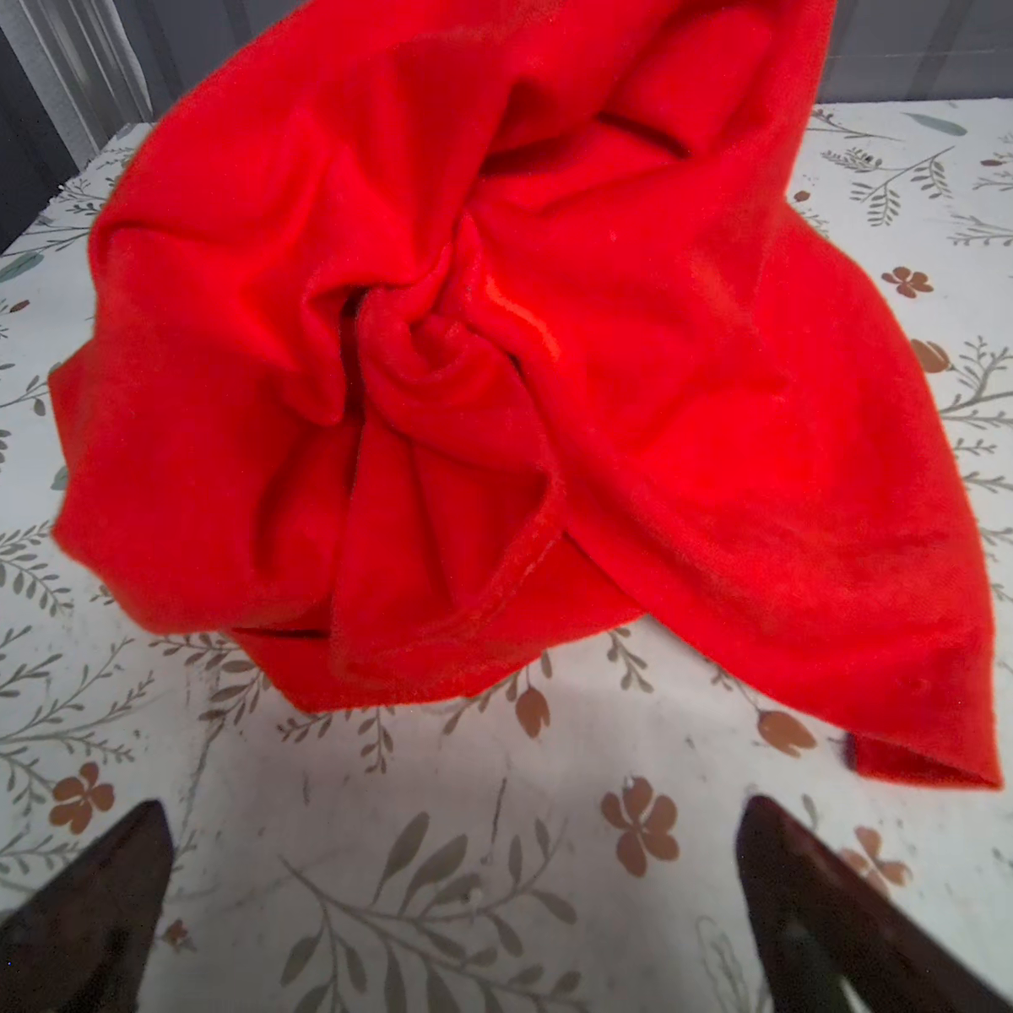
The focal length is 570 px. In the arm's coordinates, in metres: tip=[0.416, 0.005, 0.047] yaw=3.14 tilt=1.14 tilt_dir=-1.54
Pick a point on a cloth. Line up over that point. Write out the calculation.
Cloth: at (517, 395)
Spot straight below the gripper: (461, 867)
Error right in the image ≈ 0.017 m
Error up in the image ≈ 0.063 m
Image right, in the arm's axes = (cos(yaw), sin(yaw)) = (cos(3.14), sin(3.14)) = (-1.000, 0.002)
Image up, in the arm's axes = (-sin(yaw), cos(yaw)) = (-0.002, -1.000)
Move = error right * image right + error up * image up = 0.017 * (-1.000, 0.002) + 0.063 * (-0.002, -1.000) = (-0.017, -0.063) m
Goal = tip + move = (0.416, 0.005) + (-0.017, -0.063) = (0.399, -0.058) m
Length of the move = sqrt((-0.017)^2 + (-0.063)^2) = 0.065 m
Lined up to begin with (within 0.02 m)? 0.065 >= 0.02, so no
